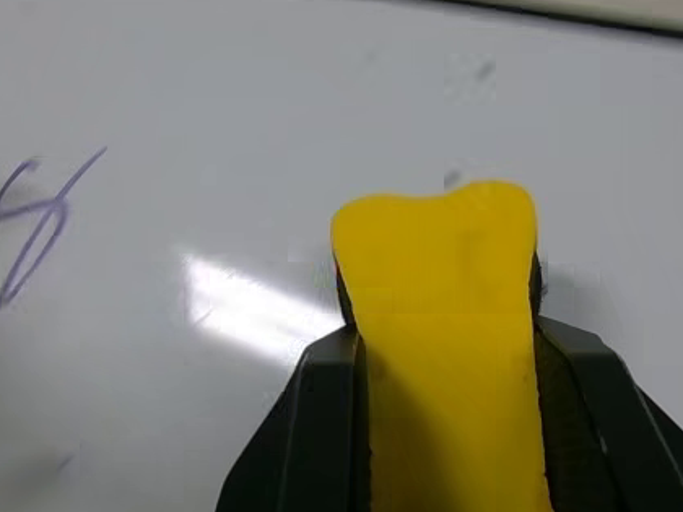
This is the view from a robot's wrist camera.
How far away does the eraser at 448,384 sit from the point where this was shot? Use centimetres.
9.2
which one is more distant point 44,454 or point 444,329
point 44,454
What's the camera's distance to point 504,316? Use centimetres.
9.6
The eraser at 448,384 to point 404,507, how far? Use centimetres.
1.8
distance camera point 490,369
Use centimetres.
9.2
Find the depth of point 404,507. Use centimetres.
8.6
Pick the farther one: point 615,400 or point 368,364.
point 368,364
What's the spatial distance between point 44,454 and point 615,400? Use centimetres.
12.5
